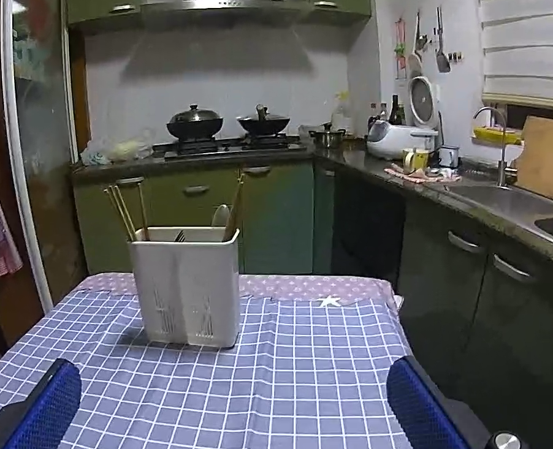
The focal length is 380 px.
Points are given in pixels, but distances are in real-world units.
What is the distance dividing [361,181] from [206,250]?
1114 mm

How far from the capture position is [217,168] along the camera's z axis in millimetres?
1880

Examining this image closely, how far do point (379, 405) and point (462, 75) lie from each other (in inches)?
64.30

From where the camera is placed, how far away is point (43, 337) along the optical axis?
500 mm

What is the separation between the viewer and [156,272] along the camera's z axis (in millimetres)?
470

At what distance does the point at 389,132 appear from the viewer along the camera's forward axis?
1.628 metres

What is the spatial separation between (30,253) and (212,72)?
1.573m

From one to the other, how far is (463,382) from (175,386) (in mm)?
829

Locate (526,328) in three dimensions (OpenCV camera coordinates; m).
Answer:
(0.553, 0.205, 0.670)

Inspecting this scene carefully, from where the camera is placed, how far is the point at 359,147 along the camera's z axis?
2.109 m

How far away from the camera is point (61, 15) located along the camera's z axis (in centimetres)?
159.3

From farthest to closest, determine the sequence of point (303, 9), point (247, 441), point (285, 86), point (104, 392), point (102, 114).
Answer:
1. point (285, 86)
2. point (102, 114)
3. point (303, 9)
4. point (104, 392)
5. point (247, 441)

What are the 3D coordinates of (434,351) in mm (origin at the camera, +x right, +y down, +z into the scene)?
(493, 372, 1039)

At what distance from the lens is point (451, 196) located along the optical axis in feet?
3.326

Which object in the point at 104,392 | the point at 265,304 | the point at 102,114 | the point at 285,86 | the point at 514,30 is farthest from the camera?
the point at 285,86

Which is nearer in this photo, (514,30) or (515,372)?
(515,372)

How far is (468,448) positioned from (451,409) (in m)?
0.014

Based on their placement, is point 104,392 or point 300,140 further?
point 300,140

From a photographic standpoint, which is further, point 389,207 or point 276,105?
point 276,105

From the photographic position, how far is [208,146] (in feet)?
6.747

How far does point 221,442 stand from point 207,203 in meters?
1.646

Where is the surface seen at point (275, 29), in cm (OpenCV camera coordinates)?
(2.7, -128.4, 224.7)

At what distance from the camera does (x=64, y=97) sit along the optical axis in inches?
67.80
